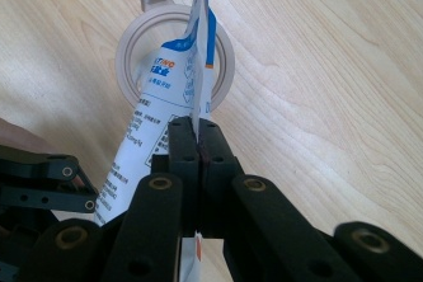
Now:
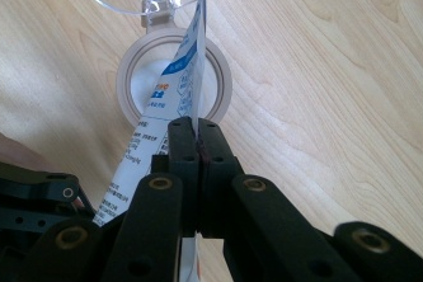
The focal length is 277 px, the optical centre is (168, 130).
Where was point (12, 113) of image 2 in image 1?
[17, 105]
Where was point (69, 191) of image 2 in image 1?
[68, 170]
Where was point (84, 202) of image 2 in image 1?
[84, 180]
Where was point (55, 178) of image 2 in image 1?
[55, 159]
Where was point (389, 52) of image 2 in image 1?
[404, 27]
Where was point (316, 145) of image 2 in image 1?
[329, 127]
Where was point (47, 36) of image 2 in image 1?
[49, 26]
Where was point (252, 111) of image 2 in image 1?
[259, 94]
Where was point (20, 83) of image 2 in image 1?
[24, 74]
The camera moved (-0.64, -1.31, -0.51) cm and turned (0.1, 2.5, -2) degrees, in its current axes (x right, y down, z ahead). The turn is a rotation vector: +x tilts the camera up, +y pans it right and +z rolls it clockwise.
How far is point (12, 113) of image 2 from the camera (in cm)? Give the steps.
Match in image 1: (17, 105)
Lens distortion: small
Corrected for the turn = (17, 105) rotated by (-0.1, -2.5, 2) degrees = (2, 99)
Disparity in y = 99 − 113 = -14 px
Pixels from centre = 99 − 130 = -31 px
Depth = (focal length × move down − pixels from centre × move ahead) / disparity = (277 × (-1.31) − (-31) × (-0.51)) / (-14) = (-362.87 − 15.81) / (-14) = -378.68 / (-14) = 27.0 cm
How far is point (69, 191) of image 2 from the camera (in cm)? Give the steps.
Match in image 1: (68, 170)
Lens distortion: small
Corrected for the turn = (68, 170) rotated by (-0.1, -2.5, 2) degrees = (53, 167)
Disparity in y = 167 − 191 = -24 px
Pixels from centre = 167 − 130 = 37 px
Depth = (focal length × move down − pixels from centre × move ahead) / disparity = (277 × (-1.31) − 37 × (-0.51)) / (-24) = (-362.87 − (-18.87)) / (-24) = -344 / (-24) = 14.3 cm
